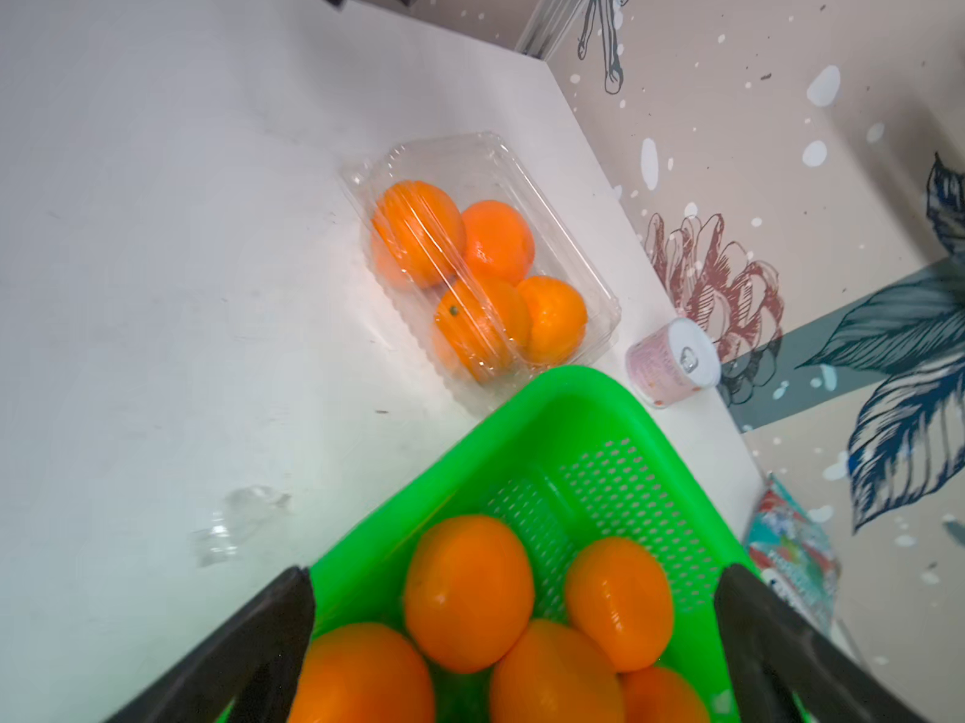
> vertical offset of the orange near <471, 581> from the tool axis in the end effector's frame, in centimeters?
down: 11.0 centimeters
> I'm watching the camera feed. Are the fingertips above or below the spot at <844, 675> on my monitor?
above
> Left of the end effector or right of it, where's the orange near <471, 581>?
left
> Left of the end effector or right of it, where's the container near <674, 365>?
right
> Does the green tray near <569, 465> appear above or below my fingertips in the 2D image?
above
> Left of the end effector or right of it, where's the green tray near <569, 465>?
right
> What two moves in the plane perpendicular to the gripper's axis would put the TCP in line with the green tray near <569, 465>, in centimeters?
right: 4.0 centimeters and down: 12.8 centimeters
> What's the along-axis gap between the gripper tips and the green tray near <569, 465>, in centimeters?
18.7 centimeters
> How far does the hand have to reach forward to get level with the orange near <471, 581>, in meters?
0.081 meters
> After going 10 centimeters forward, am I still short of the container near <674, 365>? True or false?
true
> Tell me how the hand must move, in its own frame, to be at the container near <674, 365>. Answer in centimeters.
right: 15.4 centimeters, down: 10.3 centimeters and forward: 29.5 centimeters
